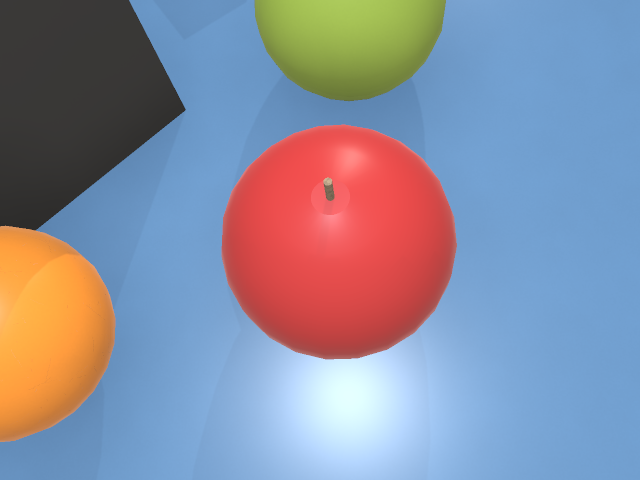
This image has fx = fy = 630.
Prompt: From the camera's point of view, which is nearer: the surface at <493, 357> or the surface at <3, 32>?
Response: surface at <3, 32>

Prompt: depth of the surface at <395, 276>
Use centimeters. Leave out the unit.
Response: 18

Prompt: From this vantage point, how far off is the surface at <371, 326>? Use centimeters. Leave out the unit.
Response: 19

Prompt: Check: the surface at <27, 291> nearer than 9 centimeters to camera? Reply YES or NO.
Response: NO

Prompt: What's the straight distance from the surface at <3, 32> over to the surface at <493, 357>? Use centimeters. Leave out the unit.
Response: 20

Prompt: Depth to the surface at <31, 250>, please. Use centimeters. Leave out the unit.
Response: 21

